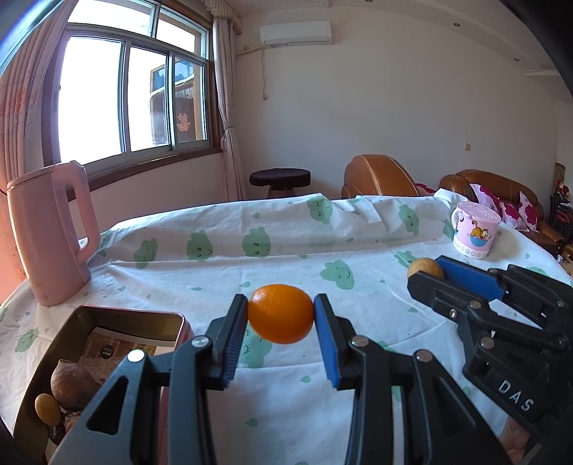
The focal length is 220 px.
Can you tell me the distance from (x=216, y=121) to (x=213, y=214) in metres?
2.085

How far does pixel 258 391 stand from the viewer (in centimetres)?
14.4

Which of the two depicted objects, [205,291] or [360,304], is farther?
[205,291]

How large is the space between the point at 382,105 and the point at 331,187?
115.4 cm

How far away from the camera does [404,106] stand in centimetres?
178.6

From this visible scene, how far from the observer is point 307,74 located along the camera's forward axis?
184.6cm

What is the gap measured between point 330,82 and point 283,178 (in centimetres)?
127.4

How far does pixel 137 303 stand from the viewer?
233 mm

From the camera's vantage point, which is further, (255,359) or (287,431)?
(255,359)

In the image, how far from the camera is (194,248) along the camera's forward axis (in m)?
0.329

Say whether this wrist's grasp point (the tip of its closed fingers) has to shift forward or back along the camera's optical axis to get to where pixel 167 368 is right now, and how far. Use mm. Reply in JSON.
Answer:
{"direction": "back", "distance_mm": 66}

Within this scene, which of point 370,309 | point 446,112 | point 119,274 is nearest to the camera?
point 370,309

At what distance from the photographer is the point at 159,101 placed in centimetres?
126.0

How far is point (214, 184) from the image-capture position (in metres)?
2.080

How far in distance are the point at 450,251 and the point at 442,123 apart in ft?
8.409

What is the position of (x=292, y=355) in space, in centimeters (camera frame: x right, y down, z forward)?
(1.1, 9.8, 17.6)

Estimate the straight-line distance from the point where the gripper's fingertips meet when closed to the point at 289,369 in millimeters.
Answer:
78

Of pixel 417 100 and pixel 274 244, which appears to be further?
pixel 417 100

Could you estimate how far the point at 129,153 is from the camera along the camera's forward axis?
106.9 centimetres

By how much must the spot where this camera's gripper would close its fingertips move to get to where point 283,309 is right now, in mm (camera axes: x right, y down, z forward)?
(2, -1, -19)

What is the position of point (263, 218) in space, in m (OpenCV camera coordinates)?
(-0.028, -0.044, 0.354)

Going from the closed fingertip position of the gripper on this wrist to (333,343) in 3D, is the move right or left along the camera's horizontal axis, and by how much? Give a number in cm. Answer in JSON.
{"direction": "right", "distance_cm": 2.1}

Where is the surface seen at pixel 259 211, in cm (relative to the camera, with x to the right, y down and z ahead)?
(-3.5, -5.5, 36.0)

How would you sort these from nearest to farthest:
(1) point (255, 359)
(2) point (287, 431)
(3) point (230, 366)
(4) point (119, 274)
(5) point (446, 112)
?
(3) point (230, 366)
(2) point (287, 431)
(1) point (255, 359)
(4) point (119, 274)
(5) point (446, 112)

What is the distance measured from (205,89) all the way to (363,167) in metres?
1.720

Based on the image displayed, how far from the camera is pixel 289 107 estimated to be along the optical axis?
2.066 meters

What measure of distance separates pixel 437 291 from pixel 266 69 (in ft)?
8.841
